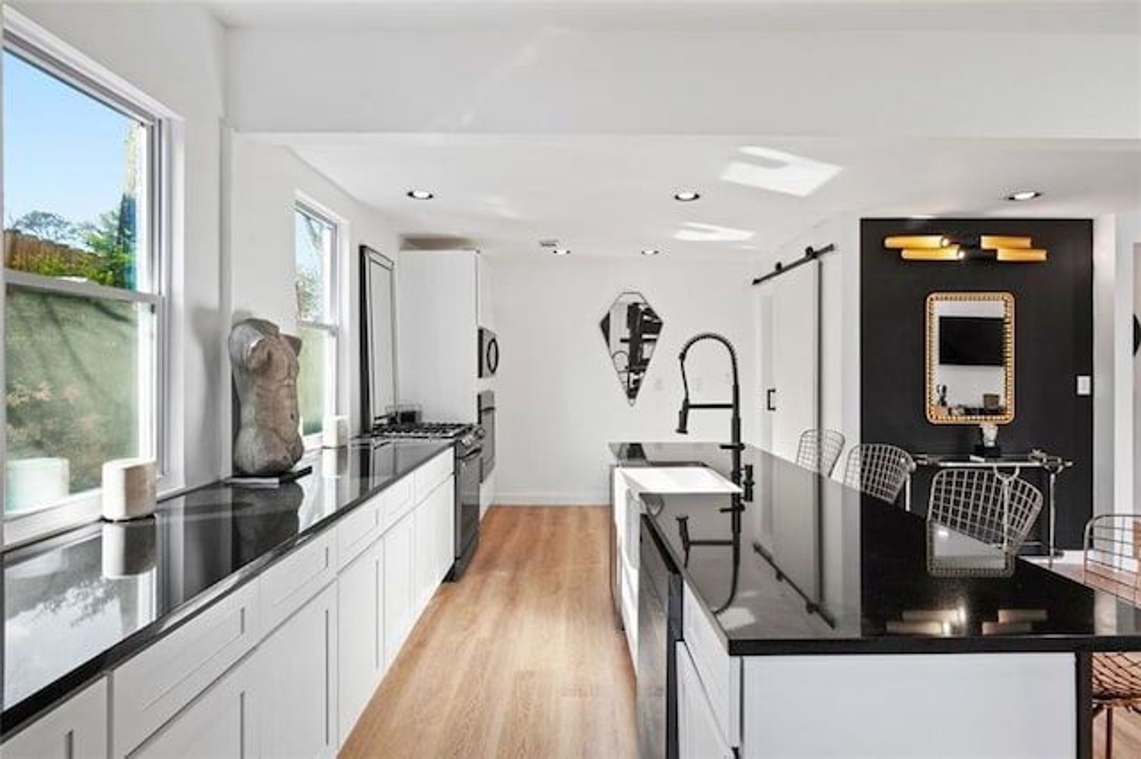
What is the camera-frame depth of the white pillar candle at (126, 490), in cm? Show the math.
Edge pixels: (129, 458), (129, 520)
Physical span across the view ≈ 17.3 cm
Apparent span = 520 - 458 = 62 px
Focal length ≈ 730 px
Depth = focal length × physical span / apparent span = 730 × 17.3 / 62 = 203.7 cm
